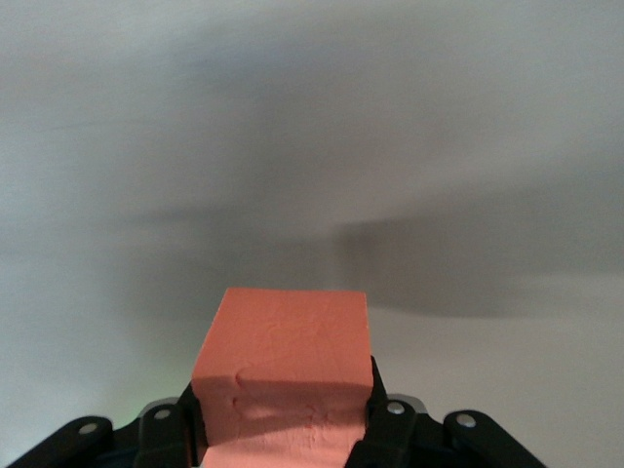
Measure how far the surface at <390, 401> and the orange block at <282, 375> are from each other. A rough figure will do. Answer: 4 centimetres
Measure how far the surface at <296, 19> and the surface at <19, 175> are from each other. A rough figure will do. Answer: 22 centimetres
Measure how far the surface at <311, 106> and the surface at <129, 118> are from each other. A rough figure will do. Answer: 11 centimetres
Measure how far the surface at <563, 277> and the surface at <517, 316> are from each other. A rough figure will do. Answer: 4 centimetres
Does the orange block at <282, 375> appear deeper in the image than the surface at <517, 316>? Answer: Nope
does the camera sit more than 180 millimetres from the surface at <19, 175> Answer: Yep
